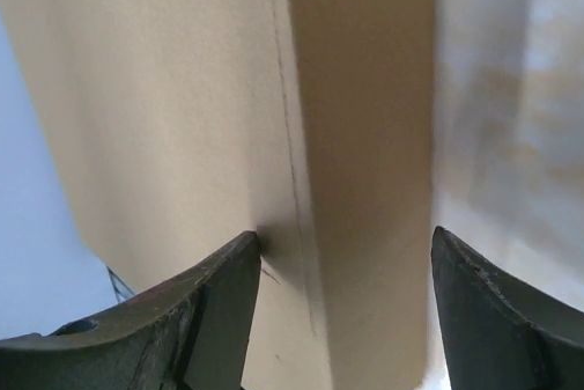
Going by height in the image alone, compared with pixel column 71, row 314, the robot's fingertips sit higher.
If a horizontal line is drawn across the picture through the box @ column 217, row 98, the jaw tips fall below it.
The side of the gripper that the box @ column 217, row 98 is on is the left.
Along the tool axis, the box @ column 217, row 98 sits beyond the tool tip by 0.9 in.
